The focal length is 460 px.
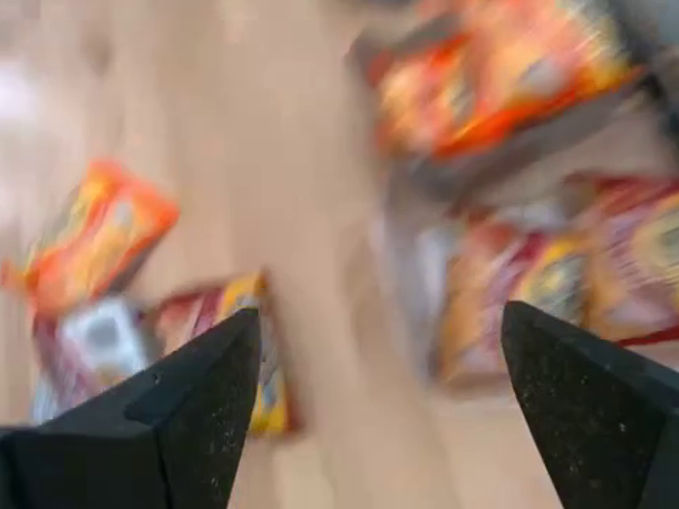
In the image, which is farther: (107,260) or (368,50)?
(107,260)

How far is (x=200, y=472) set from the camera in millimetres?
71

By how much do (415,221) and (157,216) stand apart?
255 millimetres

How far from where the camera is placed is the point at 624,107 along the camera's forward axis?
39.4 centimetres

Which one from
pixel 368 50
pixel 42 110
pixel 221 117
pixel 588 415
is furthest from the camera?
pixel 42 110

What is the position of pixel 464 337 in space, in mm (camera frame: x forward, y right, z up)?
(333, 90, -59)

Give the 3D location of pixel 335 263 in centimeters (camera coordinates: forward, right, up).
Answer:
(41.9, -0.3, -0.8)

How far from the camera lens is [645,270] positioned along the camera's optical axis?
1.011ft

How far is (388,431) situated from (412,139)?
234 millimetres

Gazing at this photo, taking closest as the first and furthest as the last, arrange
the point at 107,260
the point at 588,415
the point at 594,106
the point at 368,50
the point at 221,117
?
the point at 588,415
the point at 594,106
the point at 368,50
the point at 107,260
the point at 221,117

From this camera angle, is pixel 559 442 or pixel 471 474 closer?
pixel 559 442

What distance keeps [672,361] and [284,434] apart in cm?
29.0

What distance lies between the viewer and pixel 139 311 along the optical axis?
1.331 ft

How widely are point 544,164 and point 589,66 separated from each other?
90mm

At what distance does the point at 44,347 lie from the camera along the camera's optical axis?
1.232ft

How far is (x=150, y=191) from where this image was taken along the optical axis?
478 millimetres

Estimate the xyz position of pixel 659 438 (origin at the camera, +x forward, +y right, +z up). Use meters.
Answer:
(0.061, 0.042, -0.024)

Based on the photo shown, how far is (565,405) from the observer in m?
0.081

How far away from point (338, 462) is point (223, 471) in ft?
1.067

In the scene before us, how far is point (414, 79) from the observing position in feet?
1.226

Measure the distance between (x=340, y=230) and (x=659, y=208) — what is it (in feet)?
0.803

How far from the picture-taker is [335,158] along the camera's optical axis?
44.3cm

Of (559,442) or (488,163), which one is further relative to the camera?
(488,163)
